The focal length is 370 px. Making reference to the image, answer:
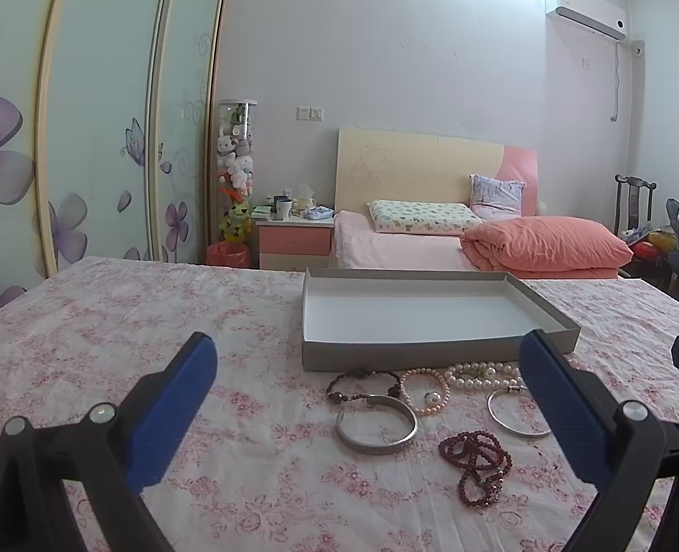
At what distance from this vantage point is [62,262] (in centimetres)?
91.2

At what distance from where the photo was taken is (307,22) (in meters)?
2.004

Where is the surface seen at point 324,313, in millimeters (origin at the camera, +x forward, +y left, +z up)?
(469, 20, -48)

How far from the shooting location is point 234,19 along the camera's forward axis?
196.0 cm

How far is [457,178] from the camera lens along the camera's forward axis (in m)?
2.345

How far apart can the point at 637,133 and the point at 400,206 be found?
92.68 inches

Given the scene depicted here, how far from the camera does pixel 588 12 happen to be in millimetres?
1796

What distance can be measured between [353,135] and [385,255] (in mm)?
999

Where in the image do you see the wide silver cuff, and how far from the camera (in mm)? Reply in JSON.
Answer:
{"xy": [377, 433], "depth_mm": 277}

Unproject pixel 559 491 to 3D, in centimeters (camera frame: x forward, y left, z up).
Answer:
(19.8, -15.5, -16.5)

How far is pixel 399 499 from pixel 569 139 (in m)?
3.037

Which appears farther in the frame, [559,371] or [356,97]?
[356,97]

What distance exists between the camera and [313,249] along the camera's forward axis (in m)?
2.177

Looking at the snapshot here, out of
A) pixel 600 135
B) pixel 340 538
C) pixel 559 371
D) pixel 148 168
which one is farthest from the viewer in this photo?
pixel 600 135

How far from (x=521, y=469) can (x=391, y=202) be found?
2.155 metres

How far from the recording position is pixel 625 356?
1.166 feet

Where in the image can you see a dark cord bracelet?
(362, 385)

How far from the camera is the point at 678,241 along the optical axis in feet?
4.878

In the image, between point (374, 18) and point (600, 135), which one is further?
point (600, 135)
